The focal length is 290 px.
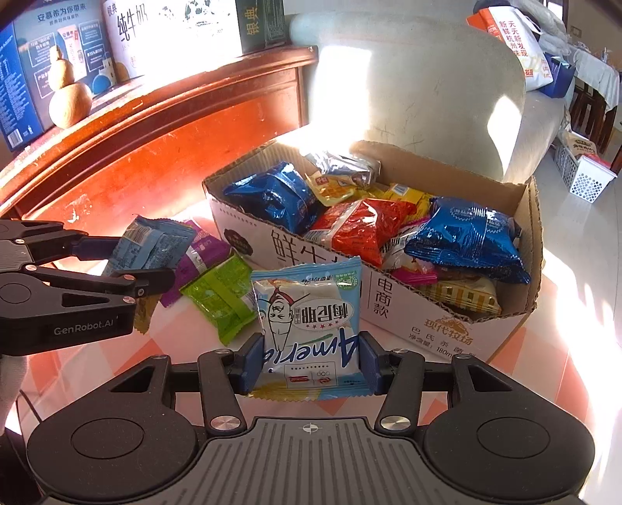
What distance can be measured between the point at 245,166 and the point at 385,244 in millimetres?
167

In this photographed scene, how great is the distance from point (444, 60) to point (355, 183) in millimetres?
183

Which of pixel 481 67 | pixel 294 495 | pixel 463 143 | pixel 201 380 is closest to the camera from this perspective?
pixel 294 495

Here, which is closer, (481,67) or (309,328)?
(309,328)

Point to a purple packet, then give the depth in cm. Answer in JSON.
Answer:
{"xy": [202, 252], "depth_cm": 28.2}

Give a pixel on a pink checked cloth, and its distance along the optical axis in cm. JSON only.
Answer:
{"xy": [544, 342], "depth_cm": 20.6}

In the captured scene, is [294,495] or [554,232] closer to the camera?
[294,495]

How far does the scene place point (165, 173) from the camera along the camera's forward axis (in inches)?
12.66

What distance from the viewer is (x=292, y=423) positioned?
0.058 metres

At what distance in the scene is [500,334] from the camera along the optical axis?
0.493ft

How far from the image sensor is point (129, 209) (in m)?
0.310

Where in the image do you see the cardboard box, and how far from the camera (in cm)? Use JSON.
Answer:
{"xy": [388, 303], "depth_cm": 19.9}

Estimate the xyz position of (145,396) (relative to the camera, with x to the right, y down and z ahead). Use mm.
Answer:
(-43, 33, 61)

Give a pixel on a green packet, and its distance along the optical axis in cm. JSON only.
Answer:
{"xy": [222, 295], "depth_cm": 25.1}

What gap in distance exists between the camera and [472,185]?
0.282 meters

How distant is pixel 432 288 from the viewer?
0.212 metres

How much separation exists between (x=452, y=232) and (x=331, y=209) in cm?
13.9

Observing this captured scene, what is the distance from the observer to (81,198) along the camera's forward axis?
25.2cm

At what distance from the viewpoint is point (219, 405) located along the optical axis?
6.4 cm

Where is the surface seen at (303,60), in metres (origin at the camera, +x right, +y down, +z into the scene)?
(-0.011, -0.299, 0.337)

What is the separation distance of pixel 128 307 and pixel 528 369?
297 mm
